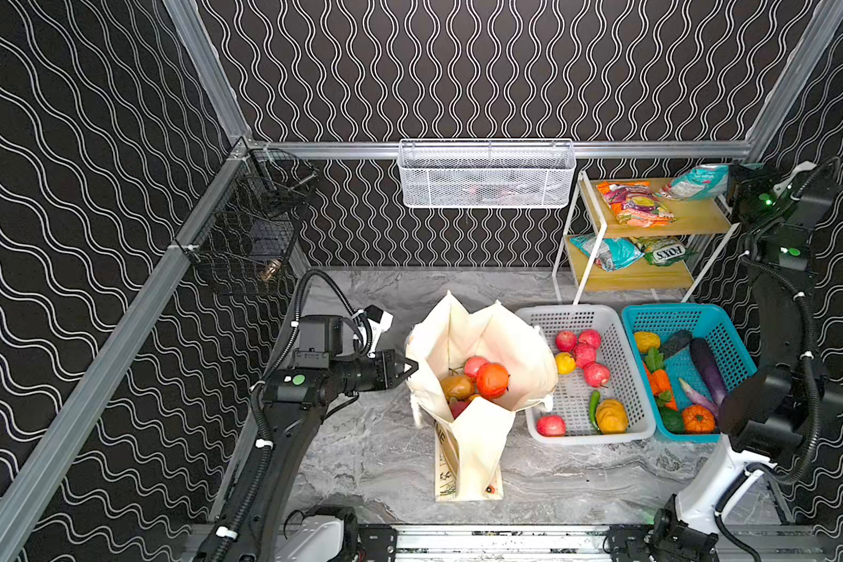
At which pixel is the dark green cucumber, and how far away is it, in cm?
(673, 343), 102.1 cm
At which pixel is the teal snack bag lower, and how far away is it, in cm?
(608, 254), 100.7 cm
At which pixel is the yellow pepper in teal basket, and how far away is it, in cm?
(645, 341), 100.5 cm
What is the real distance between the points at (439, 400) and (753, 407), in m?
0.480
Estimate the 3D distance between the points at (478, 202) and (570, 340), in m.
0.411
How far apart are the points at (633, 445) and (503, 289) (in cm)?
54.4
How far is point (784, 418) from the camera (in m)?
0.520
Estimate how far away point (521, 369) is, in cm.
83.2
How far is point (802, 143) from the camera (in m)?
0.819
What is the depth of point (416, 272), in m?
1.223
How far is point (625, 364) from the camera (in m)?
0.923
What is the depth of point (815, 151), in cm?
78.0
